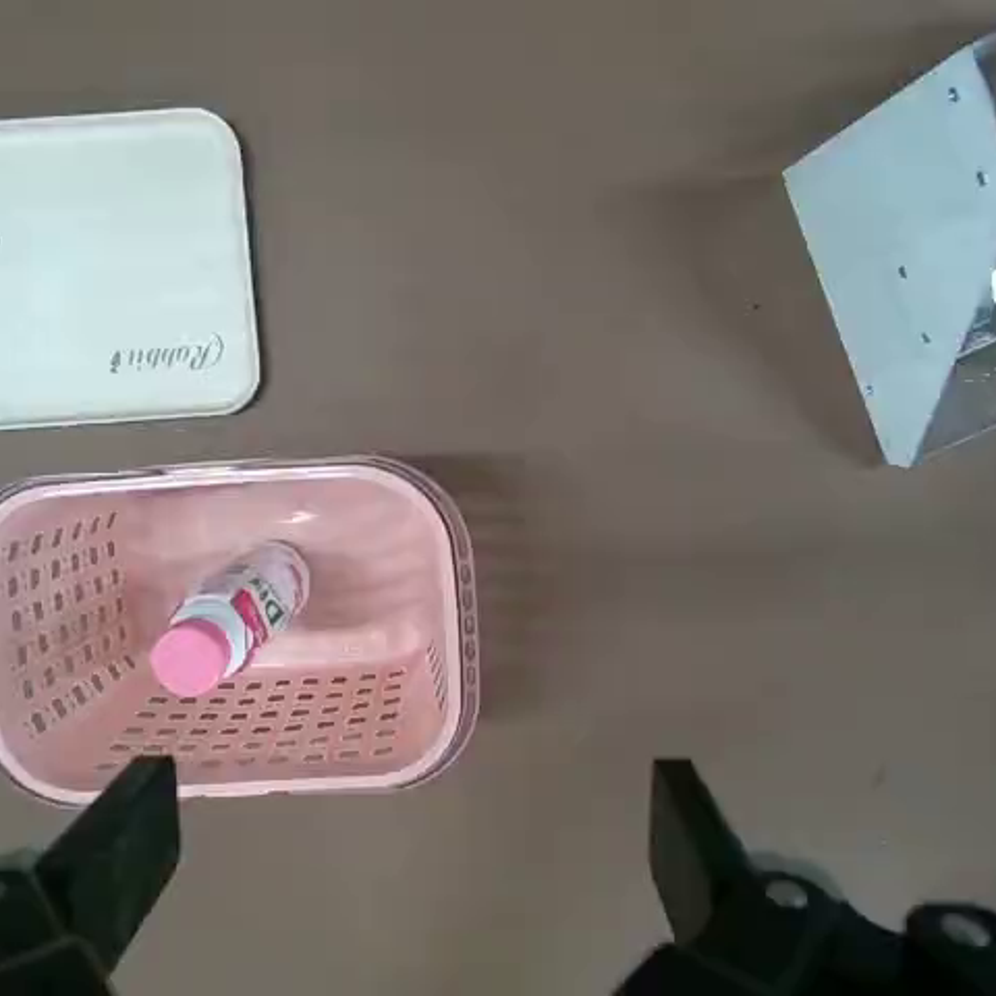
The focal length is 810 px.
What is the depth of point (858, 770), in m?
0.66
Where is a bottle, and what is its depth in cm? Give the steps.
Location: (247, 602)
Opposite edges: (200, 587), (255, 646)
Size in pixels = √((255 − 200)² + (646 − 587)²) = 81 px
True size ≈ 4.9 cm
Distance = focal length × true size / size in pixels = 810 × 4.9 / 81 = 49.0 cm
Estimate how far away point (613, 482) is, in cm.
62.5
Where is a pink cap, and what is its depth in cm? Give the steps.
Location: (189, 658)
Opposite edges: (164, 684), (220, 629)
Size in pixels = √((220 − 164)² + (684 − 629)²) = 78 px
True size ≈ 4.1 cm
Distance = focal length × true size / size in pixels = 810 × 4.1 / 78 = 42.6 cm
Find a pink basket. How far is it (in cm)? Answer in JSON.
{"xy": [73, 569], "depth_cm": 55.5}
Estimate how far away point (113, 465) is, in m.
0.62
